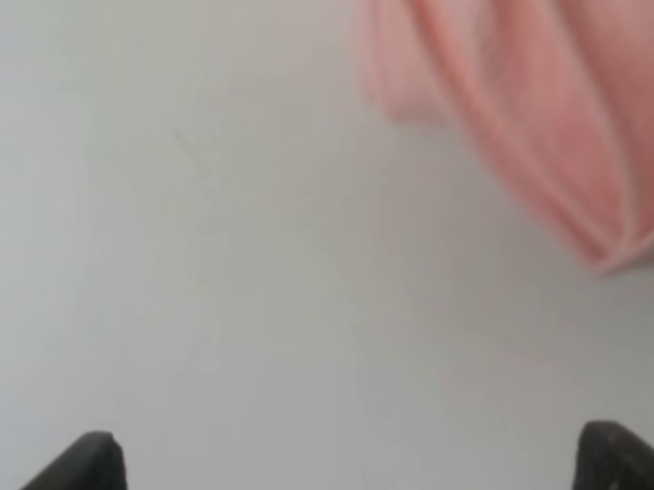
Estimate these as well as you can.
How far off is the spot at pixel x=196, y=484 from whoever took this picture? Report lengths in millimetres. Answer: 218 millimeters.
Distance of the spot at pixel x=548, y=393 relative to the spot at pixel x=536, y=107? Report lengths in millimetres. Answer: 77 millimeters.
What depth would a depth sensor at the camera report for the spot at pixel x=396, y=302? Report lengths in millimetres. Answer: 212 millimeters.
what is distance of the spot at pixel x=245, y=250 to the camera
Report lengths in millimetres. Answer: 211 millimeters.
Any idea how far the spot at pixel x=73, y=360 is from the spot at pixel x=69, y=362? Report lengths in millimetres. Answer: 1 millimeter.
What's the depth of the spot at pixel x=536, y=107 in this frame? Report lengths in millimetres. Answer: 195 millimeters.
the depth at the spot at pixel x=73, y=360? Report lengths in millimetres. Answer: 213 millimeters.
